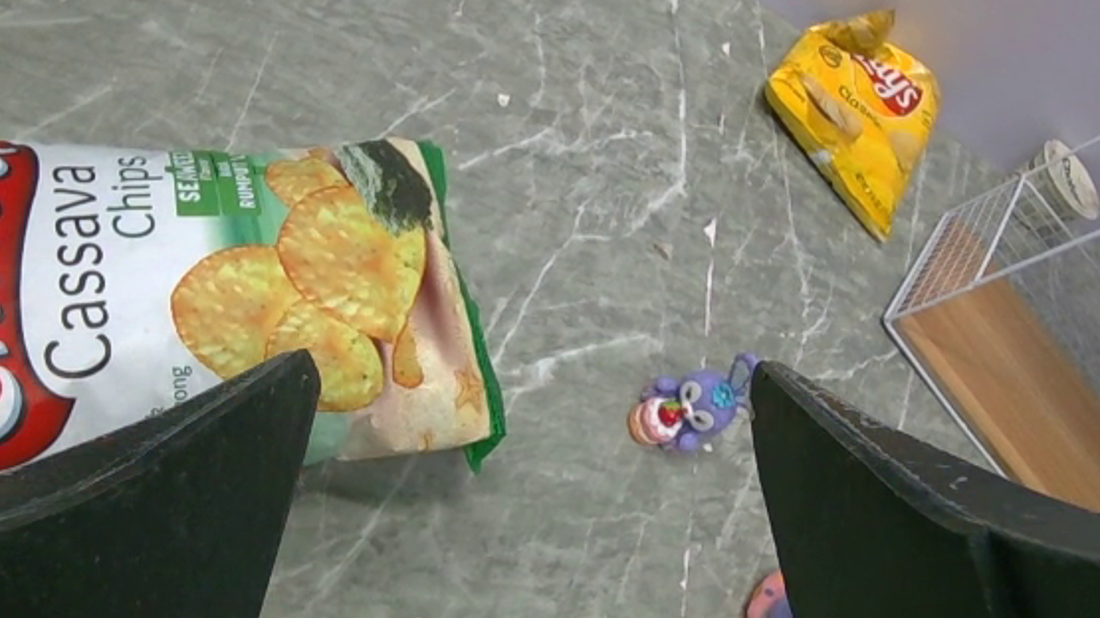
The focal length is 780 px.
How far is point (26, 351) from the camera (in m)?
0.241
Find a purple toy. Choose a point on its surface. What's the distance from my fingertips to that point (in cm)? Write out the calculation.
Where the fingertips would meet: pixel (529, 372), depth ≈ 14.9 cm
Purple toy: pixel (684, 412), depth ≈ 44.0 cm
Ahead = object depth − fingertip depth = 44.0 − 14.9 = 29.1 cm
Right of the fingertips ≈ 7.7 cm
Down from the fingertips ≈ 5.8 cm
Distance = √(ahead² + right² + down²) = √(29.1² + 7.7² + 5.8²) = 30.7 cm
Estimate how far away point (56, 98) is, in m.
0.361
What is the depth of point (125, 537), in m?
0.086
